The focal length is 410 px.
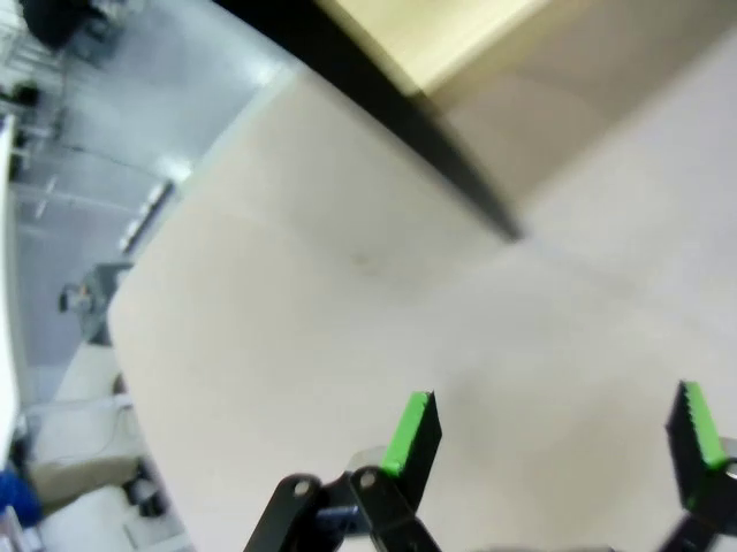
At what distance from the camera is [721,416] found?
0.584 ft

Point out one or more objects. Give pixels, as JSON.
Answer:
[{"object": "black shelf leg", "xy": [402, 115]}]
